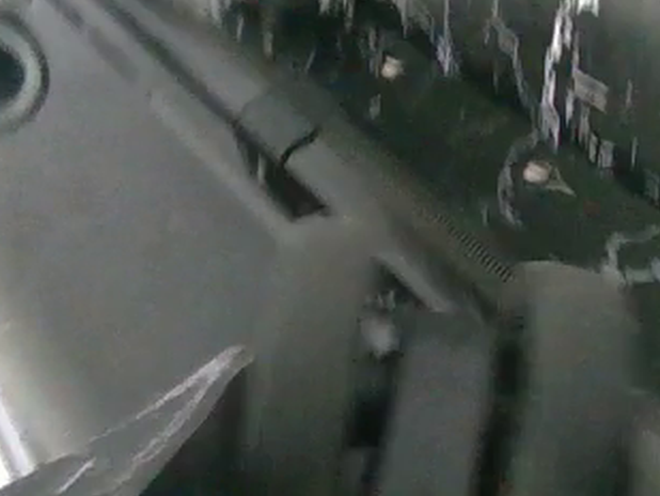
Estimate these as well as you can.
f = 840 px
The camera's distance to the small caster wheel located at [456, 394] comes out to 11.9 cm.
Seen from the camera, the point at [302, 253] lies at a depth of 13.2 cm.
Of the point at [319, 24] and the point at [507, 163], the one with the larger depth is the point at [319, 24].
The point at [441, 48] sits 39.2 cm from the camera.
The distance from the camera to the point at [169, 482] is 10.3 cm.
The camera sees the point at [620, 191] at a depth of 31.5 cm.
